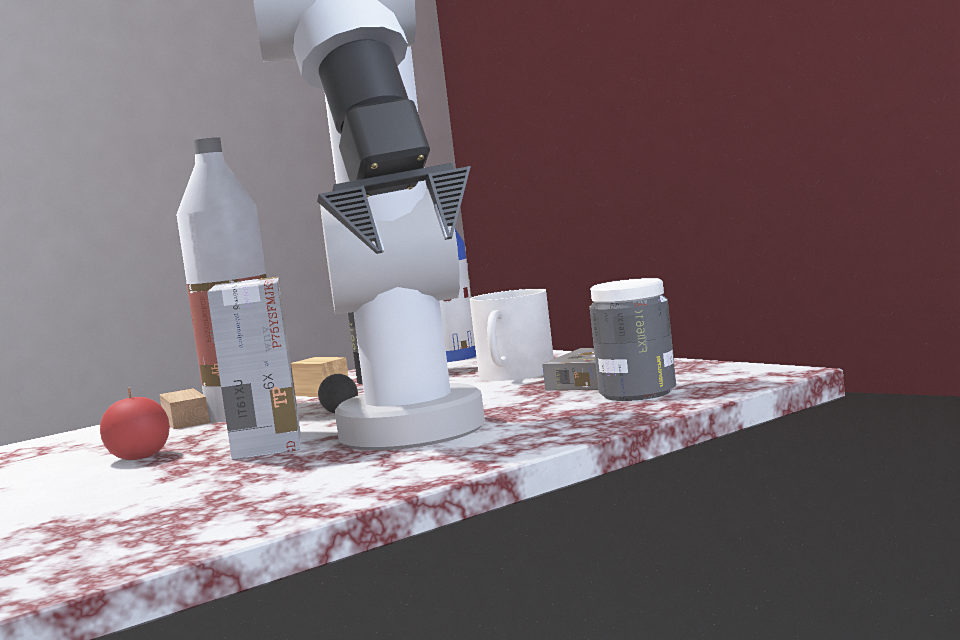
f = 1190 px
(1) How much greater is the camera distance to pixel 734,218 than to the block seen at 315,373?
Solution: 11.3 ft
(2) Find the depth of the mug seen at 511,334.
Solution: 4.4 ft
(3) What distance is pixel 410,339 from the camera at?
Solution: 3.6 ft
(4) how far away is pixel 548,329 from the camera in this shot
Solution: 4.5 ft
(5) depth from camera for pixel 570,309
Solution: 18.1 ft
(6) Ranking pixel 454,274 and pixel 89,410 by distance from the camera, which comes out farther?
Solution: Pixel 89,410
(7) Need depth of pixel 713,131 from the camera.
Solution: 15.9 ft
